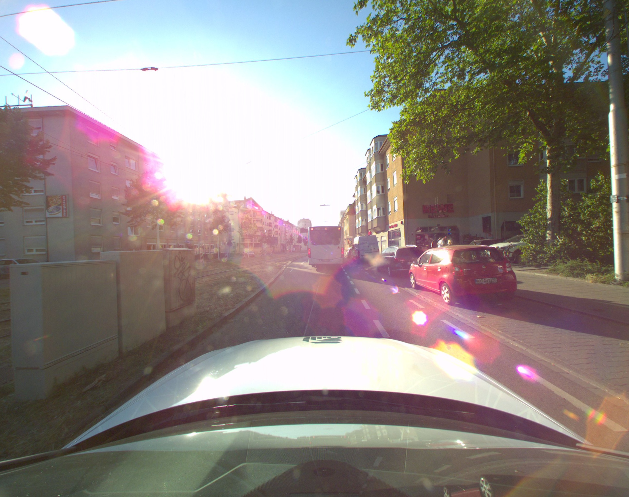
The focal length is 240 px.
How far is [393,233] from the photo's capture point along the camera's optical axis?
29362mm

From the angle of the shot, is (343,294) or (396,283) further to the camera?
(396,283)

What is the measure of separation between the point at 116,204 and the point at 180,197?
12803mm

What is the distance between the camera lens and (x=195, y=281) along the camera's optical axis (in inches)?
192

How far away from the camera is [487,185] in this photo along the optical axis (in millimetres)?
20638

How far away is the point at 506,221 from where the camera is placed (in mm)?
20215

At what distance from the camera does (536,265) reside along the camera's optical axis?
10.5m

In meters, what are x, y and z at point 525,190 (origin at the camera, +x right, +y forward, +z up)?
(17.66, 20.08, 4.75)

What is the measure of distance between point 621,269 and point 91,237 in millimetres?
34928

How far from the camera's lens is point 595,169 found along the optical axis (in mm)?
20024

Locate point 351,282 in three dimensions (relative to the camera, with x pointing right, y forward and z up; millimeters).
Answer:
(1422, 10418, -1550)

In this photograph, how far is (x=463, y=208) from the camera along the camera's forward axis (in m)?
23.2

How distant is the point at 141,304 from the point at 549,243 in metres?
14.7

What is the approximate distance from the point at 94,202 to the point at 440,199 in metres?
34.5

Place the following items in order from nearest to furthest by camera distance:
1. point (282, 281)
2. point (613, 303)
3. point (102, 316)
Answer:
point (102, 316), point (613, 303), point (282, 281)

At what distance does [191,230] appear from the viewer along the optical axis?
40.6m

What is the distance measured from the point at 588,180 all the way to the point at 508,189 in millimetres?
6862

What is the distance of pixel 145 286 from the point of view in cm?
361

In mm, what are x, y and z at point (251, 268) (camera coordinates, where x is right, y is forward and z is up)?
(-5626, 19723, -1752)

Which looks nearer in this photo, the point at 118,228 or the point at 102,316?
the point at 102,316

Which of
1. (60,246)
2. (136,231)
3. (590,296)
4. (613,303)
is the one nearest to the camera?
(613,303)

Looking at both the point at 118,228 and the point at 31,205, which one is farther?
the point at 118,228

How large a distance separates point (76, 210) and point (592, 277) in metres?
34.3
